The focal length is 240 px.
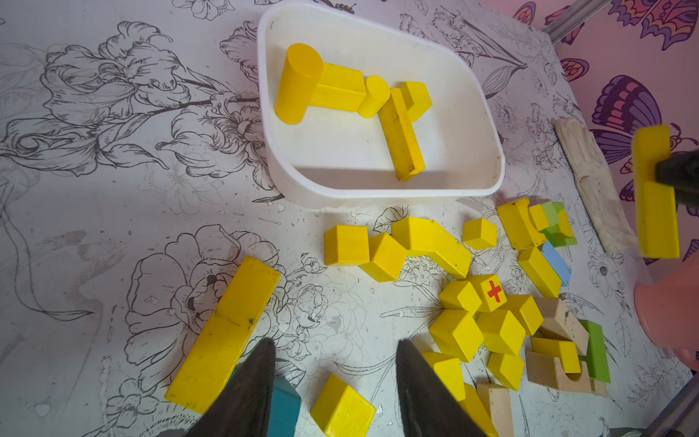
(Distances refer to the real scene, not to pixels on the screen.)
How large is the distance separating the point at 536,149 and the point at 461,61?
26.2 centimetres

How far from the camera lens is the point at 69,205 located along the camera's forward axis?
0.16 meters

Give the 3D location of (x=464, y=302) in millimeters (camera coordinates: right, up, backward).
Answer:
(123, -80, -239)

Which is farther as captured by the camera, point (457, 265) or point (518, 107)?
point (518, 107)

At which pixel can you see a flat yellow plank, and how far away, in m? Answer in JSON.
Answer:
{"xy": [226, 332], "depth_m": 0.164}

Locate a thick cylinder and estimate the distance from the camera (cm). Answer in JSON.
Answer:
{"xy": [299, 83], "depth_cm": 19.6}

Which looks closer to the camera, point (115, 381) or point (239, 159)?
point (115, 381)

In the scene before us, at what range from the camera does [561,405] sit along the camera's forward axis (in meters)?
0.29

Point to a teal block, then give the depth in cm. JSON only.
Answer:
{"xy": [285, 409], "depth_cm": 14.8}

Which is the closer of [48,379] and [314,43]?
[48,379]

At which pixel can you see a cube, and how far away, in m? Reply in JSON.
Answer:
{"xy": [416, 99], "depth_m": 0.283}

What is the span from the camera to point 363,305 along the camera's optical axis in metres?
0.22

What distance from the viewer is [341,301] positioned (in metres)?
0.22

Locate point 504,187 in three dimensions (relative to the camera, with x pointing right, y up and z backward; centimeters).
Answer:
(24.5, 3.7, -35.8)

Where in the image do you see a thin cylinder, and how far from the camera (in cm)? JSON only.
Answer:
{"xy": [373, 97], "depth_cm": 25.6}

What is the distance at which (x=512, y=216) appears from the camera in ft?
1.04

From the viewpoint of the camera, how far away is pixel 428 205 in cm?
28.8

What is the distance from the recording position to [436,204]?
0.965 ft

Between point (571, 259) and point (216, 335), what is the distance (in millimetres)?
489

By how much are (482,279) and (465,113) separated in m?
0.18

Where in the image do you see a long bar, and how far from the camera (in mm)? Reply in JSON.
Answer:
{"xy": [401, 134], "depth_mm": 264}

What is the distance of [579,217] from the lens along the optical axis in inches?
16.47

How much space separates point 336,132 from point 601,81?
68.7cm
